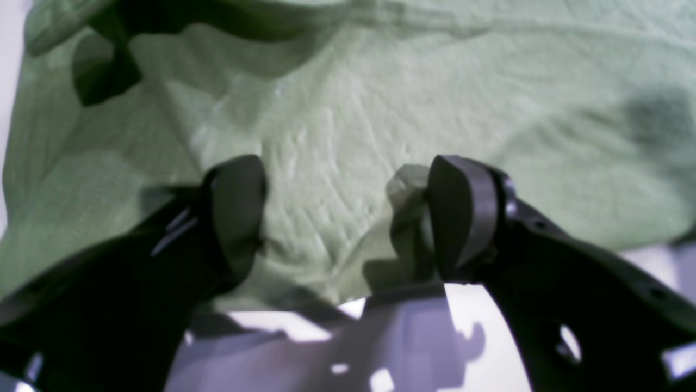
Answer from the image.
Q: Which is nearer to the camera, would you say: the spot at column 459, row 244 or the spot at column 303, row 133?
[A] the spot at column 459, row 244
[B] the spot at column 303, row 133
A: A
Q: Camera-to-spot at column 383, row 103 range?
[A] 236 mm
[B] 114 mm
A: B
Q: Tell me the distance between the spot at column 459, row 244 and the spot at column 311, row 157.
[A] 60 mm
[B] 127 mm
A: A
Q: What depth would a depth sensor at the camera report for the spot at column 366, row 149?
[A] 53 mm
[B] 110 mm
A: B
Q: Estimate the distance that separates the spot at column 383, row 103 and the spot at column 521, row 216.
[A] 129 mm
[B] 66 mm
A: B
